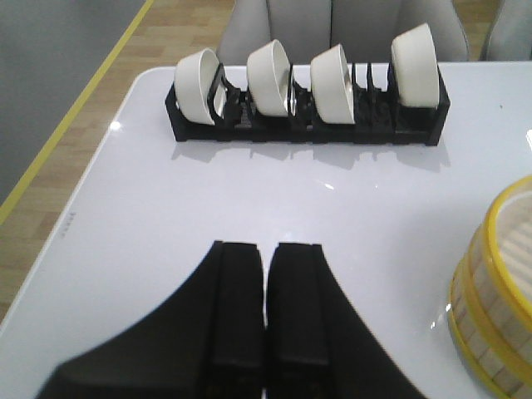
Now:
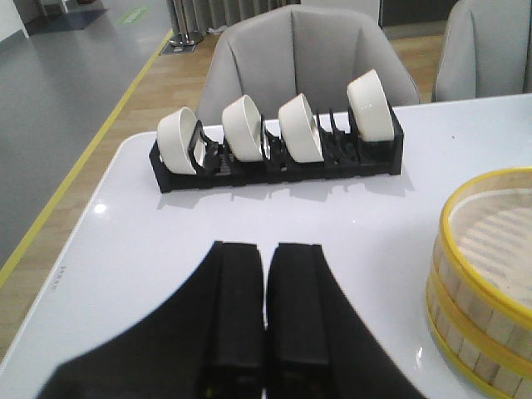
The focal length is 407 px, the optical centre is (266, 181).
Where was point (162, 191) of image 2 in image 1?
[177, 140]
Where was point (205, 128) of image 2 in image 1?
[227, 70]
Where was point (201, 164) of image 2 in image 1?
[220, 113]
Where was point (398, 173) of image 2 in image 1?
[435, 144]
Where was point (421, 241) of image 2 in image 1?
[450, 225]
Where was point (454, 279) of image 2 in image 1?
[491, 292]
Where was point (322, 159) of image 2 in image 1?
[353, 121]
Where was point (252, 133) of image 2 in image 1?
[278, 85]
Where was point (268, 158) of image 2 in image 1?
[294, 114]
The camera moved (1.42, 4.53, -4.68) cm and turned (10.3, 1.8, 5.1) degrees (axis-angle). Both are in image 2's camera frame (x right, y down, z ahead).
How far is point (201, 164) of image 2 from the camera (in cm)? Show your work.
Match in image 1: (220, 113)
Lens distortion: small
Without the rotation = (220, 113) rotated by (-10.3, -1.8, -5.1) degrees = (205, 191)
Disparity in y = 191 − 164 = 27 px
Pixels from centre = 191 − 181 = 10 px
Depth = (focal length × move down − pixels from centre × move ahead) / disparity = (407 × 4.53 − 10 × (-4.68)) / 27 = (1843.71 − (-46.8)) / 27 = 1890.51 / 27 = 70.0 cm
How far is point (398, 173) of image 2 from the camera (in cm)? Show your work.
Match in image 1: (435, 144)
Lens distortion: small
Without the rotation = (435, 144) rotated by (-10.3, -1.8, -5.1) degrees = (419, 203)
Disparity in y = 203 − 173 = 30 px
Pixels from centre = 203 − 181 = 22 px
Depth = (focal length × move down − pixels from centre × move ahead) / disparity = (407 × 4.53 − 22 × (-4.68)) / 30 = (1843.71 − (-102.96)) / 30 = 1946.67 / 30 = 64.9 cm
